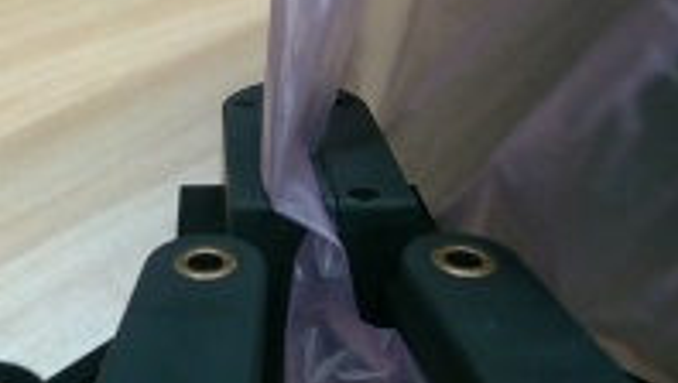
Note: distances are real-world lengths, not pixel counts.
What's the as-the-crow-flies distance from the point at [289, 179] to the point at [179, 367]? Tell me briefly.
0.036 m or so.
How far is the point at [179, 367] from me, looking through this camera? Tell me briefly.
0.060 m or so.
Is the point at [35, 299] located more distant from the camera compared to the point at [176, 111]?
no
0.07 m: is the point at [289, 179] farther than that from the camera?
yes
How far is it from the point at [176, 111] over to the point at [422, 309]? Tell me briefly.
That's roughly 0.215 m.
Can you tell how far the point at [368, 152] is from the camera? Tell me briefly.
Somewhere near 0.097 m.
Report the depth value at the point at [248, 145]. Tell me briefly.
Close to 0.099 m.
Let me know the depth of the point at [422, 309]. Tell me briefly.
That's 0.073 m.
